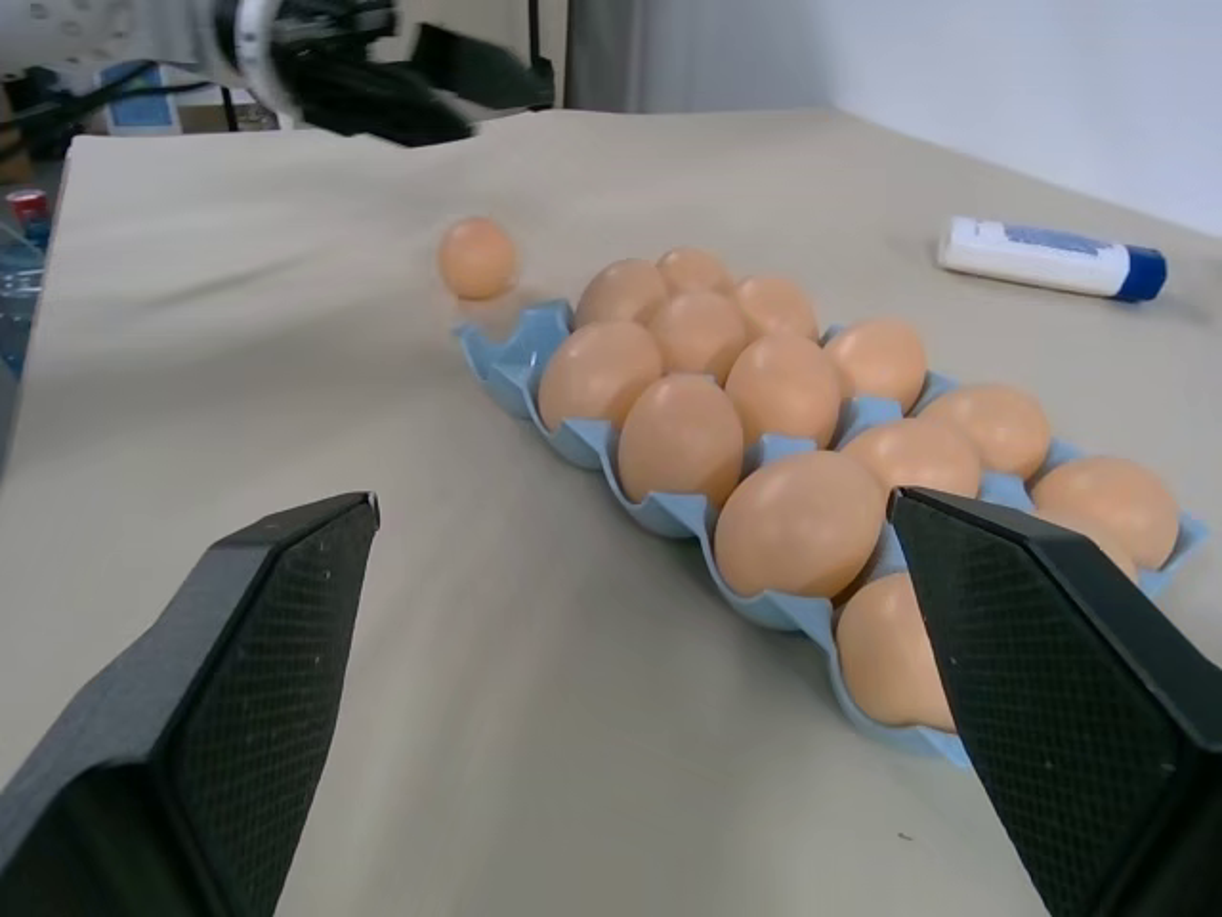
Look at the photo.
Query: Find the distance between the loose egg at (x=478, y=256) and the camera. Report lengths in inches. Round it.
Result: 15
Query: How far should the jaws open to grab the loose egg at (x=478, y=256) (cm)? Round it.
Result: 4
